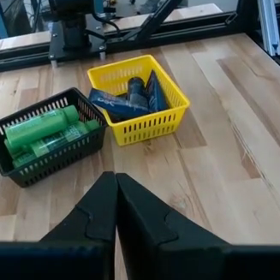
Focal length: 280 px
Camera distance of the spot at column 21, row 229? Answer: 31.7 cm, roughly.
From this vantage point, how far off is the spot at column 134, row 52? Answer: About 60.6 cm from the camera.
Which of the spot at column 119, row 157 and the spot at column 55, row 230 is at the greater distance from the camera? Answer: The spot at column 119, row 157.
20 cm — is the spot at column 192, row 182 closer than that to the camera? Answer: No.
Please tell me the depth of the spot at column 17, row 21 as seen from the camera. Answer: Approximately 184.6 cm.
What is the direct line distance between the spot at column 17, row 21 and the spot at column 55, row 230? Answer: ~215.4 cm
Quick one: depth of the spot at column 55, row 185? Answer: It's about 36.2 cm away.
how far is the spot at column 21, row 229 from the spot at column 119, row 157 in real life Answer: Somewhere around 16.1 cm.
